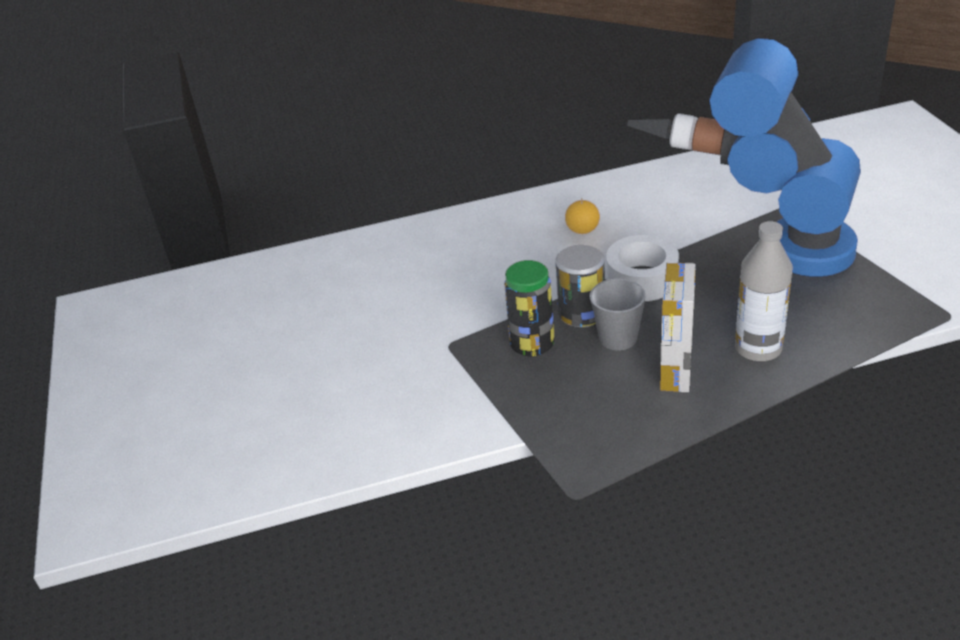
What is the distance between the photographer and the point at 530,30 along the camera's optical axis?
4.084 meters

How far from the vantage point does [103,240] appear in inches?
124.63

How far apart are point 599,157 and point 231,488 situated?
2.150m

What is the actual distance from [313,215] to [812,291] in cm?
189.4

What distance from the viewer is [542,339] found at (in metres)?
1.522

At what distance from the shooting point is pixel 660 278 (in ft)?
5.253

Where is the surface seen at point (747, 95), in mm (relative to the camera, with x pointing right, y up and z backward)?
(391, 328, -1497)

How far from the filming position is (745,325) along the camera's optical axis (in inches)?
57.76

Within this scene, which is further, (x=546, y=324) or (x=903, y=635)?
(x=903, y=635)

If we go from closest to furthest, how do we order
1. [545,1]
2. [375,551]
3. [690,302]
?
[690,302], [375,551], [545,1]

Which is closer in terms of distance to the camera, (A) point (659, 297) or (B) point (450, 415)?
(B) point (450, 415)

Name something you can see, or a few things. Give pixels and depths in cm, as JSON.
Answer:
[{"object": "box", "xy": [677, 326], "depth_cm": 138.3}, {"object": "can", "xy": [578, 283], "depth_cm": 153.0}]

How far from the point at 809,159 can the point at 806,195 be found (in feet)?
0.177

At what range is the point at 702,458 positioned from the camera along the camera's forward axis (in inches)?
88.54

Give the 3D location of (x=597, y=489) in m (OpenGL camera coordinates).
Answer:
(0.153, -0.220, -1.332)

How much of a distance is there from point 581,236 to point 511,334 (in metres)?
0.326

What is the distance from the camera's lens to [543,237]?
1.790 metres

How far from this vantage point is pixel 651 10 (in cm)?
395.5
